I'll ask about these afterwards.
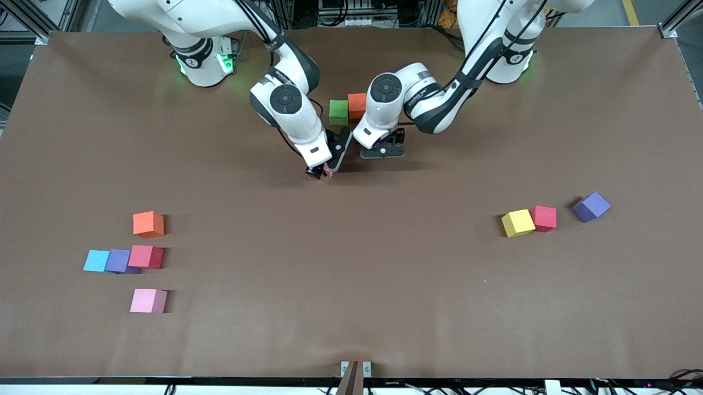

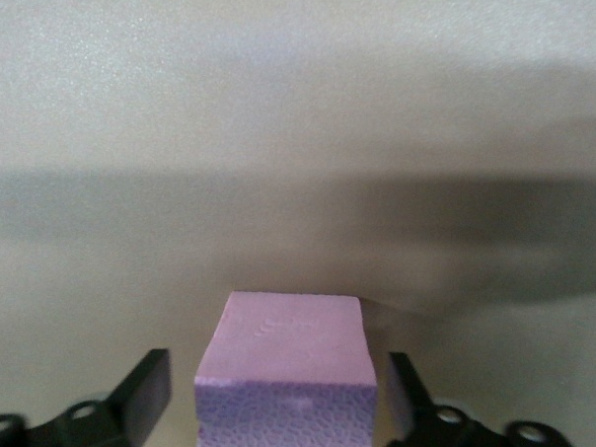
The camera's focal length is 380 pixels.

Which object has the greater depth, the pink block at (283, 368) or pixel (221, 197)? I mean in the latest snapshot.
pixel (221, 197)
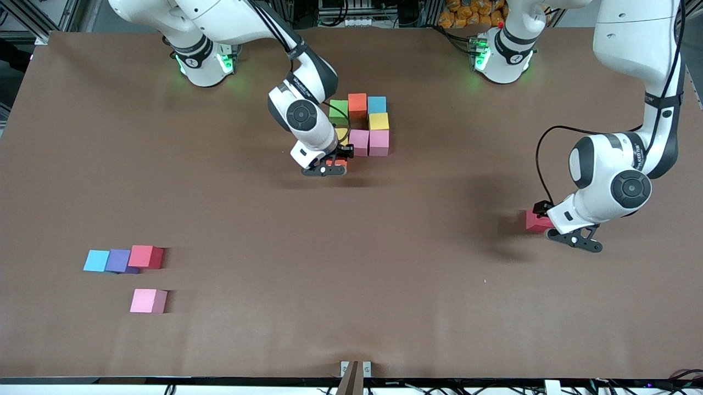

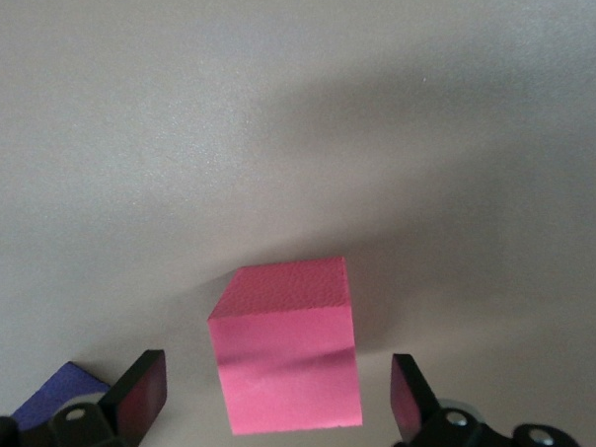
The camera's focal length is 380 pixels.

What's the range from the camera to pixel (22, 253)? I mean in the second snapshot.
approximately 176 mm
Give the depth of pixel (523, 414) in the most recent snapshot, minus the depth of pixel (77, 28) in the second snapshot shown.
77 mm
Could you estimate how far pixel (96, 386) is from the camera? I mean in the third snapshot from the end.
approximately 193 mm
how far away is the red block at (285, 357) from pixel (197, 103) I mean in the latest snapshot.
approximately 130 mm
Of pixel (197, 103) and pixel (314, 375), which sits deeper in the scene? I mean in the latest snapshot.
pixel (197, 103)
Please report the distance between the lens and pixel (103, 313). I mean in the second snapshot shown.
approximately 182 mm
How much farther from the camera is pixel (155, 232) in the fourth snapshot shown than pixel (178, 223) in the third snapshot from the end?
43 mm
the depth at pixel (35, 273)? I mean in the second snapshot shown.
approximately 178 mm
